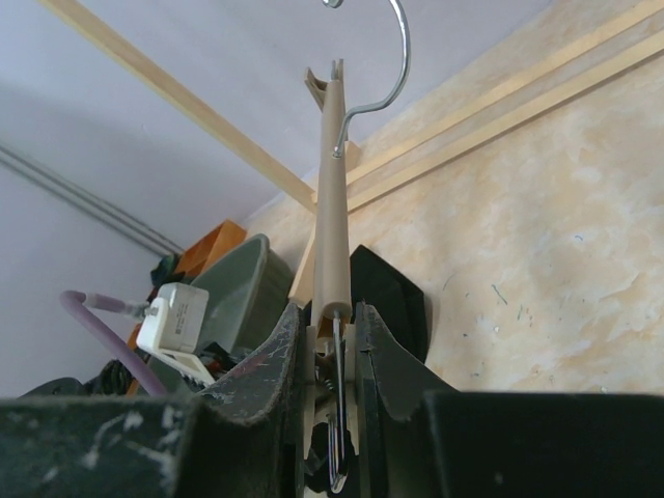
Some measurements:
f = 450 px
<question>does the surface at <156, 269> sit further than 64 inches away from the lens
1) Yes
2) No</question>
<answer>2</answer>
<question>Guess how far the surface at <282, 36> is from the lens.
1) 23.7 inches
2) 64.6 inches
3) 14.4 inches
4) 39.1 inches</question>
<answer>1</answer>
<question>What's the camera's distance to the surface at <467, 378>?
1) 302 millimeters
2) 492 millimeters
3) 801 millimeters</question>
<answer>1</answer>
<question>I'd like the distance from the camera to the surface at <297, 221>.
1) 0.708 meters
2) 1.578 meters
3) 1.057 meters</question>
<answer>1</answer>
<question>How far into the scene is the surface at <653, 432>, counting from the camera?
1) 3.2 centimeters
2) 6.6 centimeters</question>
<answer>1</answer>
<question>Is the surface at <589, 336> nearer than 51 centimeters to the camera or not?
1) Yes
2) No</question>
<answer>1</answer>
